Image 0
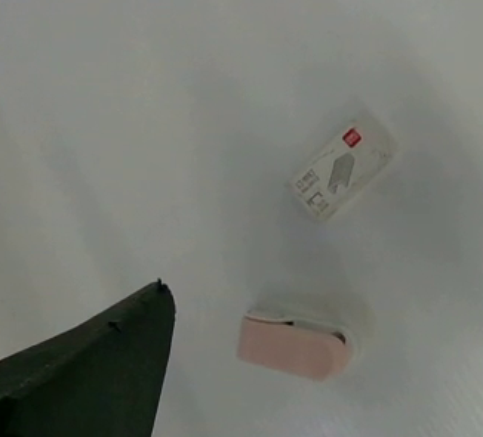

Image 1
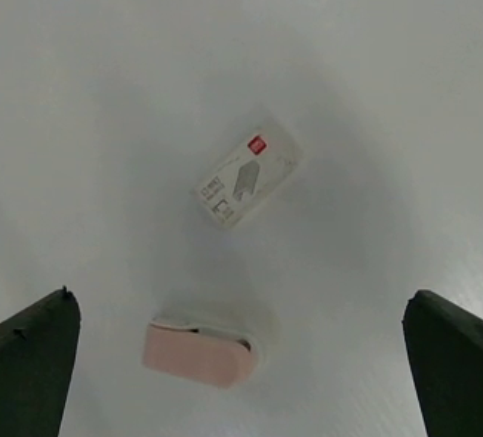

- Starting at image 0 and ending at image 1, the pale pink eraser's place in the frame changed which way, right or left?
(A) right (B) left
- B
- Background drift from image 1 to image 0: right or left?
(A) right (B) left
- A
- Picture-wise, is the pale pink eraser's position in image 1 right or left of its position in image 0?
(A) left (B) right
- A
